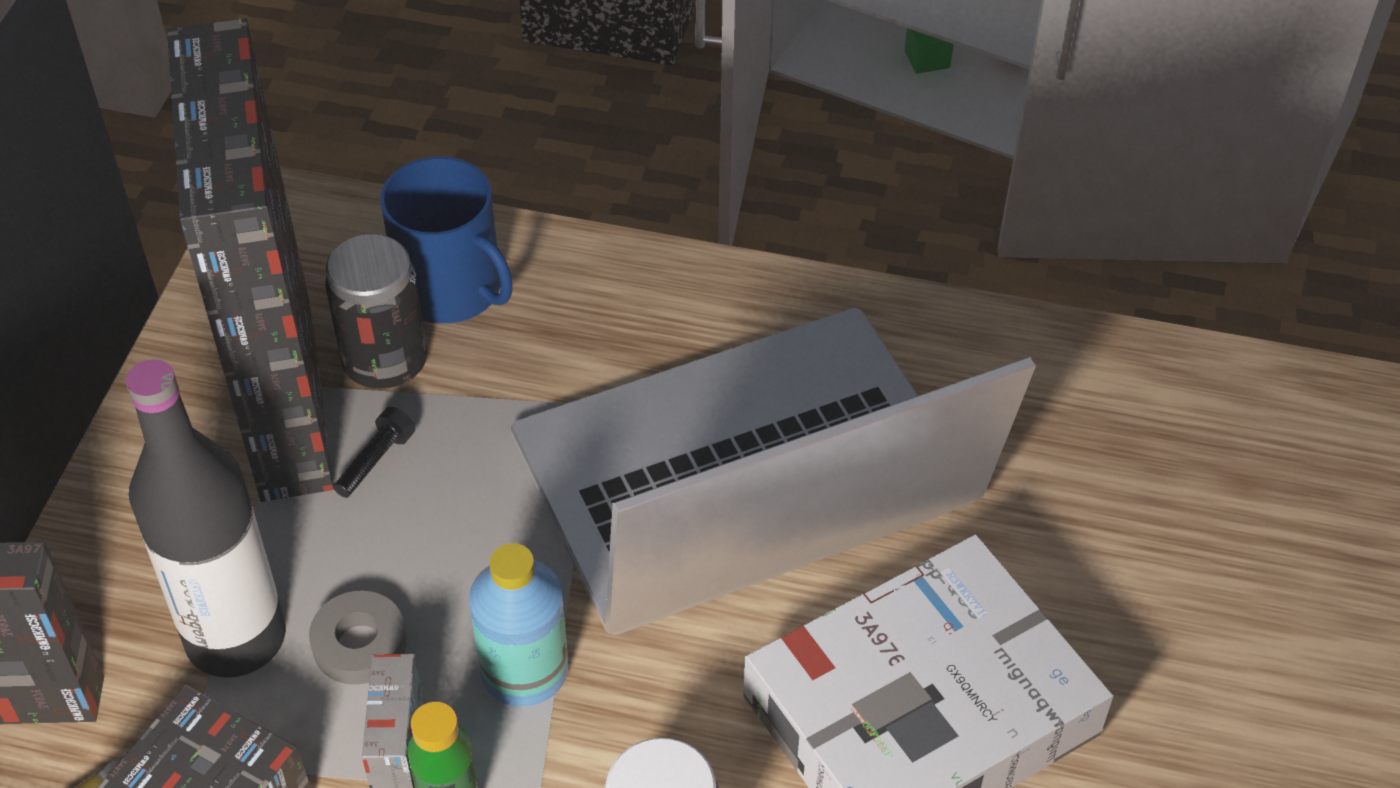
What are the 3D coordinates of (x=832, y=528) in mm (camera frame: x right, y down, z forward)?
(99, 101, 1476)

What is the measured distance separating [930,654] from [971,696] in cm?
4.3

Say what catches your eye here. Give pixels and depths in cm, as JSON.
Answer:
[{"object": "bottle", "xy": [440, 749], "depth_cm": 129.9}]

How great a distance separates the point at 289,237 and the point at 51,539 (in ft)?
0.980

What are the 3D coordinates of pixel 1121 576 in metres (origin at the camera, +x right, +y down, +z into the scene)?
(0.323, 0.140, 1.514)

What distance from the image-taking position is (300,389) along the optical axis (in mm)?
1459

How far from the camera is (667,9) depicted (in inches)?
107.78

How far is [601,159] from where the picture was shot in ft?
8.857

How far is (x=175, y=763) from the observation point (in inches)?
51.97

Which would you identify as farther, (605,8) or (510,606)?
(605,8)

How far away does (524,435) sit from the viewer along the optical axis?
1580 millimetres

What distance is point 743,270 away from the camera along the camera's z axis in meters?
1.712

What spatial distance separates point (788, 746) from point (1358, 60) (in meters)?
1.368

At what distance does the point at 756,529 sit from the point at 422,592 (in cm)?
27.0

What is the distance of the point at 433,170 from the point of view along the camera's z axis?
1652 mm

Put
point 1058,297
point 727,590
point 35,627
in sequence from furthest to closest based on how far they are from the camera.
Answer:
1. point 1058,297
2. point 727,590
3. point 35,627

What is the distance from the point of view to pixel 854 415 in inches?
62.75

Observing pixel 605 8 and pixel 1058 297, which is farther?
pixel 605 8
